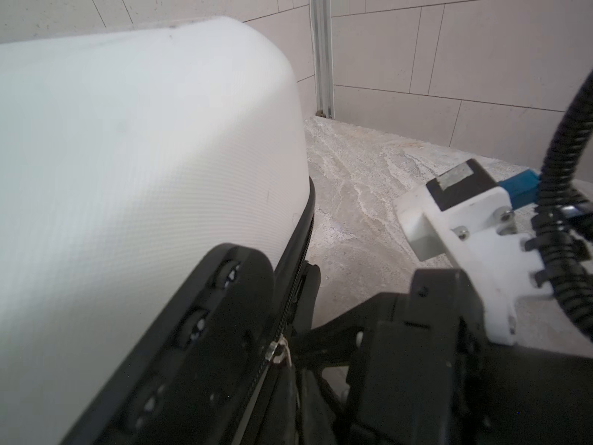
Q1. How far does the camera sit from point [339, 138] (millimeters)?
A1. 513

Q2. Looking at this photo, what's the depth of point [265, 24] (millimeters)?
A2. 525

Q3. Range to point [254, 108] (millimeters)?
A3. 113

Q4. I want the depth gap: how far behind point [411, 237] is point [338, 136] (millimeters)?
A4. 393

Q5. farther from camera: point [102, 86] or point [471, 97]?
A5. point [471, 97]

